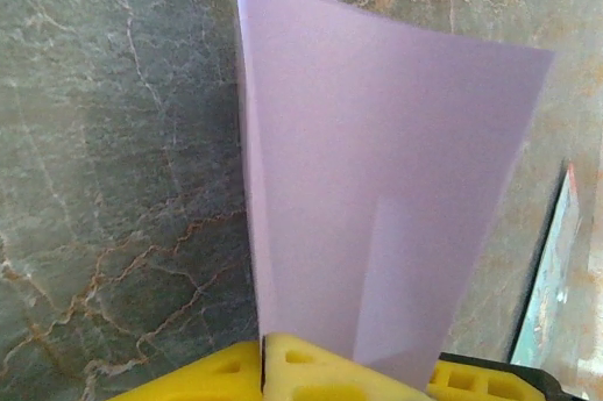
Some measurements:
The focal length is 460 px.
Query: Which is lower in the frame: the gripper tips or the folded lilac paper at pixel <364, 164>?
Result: the gripper tips
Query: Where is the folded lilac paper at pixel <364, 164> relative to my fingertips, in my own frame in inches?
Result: right by 1.0, up by 1.0, forward by 1.8
